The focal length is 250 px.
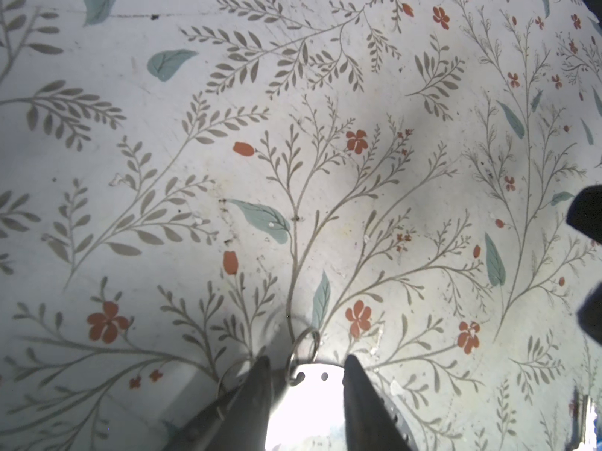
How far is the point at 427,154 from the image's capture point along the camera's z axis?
0.525ft

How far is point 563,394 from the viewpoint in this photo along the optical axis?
16.8cm

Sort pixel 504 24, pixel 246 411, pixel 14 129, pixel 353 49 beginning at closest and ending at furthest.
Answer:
pixel 246 411 < pixel 14 129 < pixel 353 49 < pixel 504 24

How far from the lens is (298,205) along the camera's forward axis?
126mm

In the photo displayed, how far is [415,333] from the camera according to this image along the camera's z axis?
137 millimetres

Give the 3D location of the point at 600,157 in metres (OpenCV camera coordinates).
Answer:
(0.278, -0.059, 0.229)

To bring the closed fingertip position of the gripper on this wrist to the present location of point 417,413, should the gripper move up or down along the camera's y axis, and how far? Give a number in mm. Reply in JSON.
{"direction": "down", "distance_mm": 41}

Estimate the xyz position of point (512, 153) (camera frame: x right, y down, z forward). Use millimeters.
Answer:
(160, -51, 188)

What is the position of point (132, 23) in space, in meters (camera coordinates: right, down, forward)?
(-0.074, -0.084, 0.114)

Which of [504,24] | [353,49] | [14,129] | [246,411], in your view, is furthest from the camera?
[504,24]

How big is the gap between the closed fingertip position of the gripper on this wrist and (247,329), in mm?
30

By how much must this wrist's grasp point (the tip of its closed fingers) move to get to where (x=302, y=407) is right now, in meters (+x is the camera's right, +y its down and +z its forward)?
(0.000, 0.025, 0.018)

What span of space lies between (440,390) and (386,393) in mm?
35

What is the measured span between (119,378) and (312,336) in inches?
3.01

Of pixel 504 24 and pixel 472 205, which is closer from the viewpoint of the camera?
pixel 472 205

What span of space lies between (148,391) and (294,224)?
0.085 m

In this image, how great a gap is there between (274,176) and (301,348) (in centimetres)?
7.7

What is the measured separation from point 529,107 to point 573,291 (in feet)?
0.460

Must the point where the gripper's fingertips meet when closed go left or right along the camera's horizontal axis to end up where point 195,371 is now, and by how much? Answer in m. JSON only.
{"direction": "left", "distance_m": 0.043}

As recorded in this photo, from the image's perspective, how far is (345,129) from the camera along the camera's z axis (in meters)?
0.142

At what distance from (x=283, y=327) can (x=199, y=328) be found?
0.036 metres

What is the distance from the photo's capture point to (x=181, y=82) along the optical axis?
0.117m

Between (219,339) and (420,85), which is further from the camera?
(420,85)

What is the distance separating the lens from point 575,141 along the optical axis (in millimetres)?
219

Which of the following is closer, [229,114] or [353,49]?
[229,114]

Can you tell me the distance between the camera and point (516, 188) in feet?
0.602

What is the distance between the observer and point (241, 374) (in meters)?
0.107
